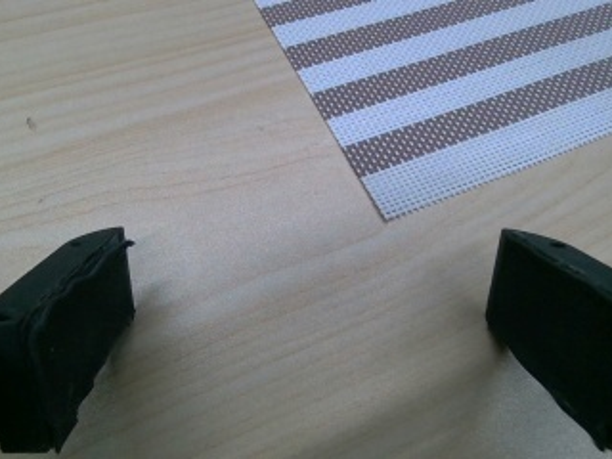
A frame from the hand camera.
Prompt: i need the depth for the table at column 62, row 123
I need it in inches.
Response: 4.7 in.

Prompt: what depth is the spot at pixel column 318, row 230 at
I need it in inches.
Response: 4.3 in.

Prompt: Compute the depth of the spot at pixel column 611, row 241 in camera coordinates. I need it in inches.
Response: 4.6 in.

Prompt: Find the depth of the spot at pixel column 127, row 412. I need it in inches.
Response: 3.4 in.

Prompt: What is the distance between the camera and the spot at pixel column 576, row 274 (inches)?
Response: 2.5 in.

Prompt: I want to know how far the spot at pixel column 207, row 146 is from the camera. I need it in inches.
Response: 4.7 in.

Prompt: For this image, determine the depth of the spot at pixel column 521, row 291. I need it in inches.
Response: 3.0 in.

